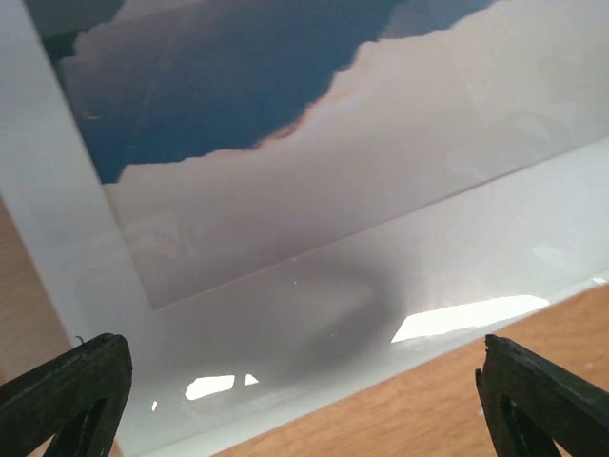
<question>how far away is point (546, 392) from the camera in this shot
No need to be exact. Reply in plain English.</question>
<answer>Relative to the camera, point (546, 392) sits at a depth of 7 centimetres.</answer>
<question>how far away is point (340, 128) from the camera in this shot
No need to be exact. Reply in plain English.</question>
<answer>Relative to the camera, point (340, 128) sits at a depth of 11 centimetres.</answer>
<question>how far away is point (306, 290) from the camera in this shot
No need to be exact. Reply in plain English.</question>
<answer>Relative to the camera, point (306, 290) sits at a depth of 12 centimetres.</answer>
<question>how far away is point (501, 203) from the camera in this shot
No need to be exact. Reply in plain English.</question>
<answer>Relative to the camera, point (501, 203) sits at a depth of 13 centimetres.</answer>
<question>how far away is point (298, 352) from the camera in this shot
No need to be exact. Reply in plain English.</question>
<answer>Relative to the camera, point (298, 352) sits at a depth of 12 centimetres.</answer>
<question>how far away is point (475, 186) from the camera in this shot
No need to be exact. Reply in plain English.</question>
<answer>Relative to the camera, point (475, 186) sits at a depth of 12 centimetres.</answer>
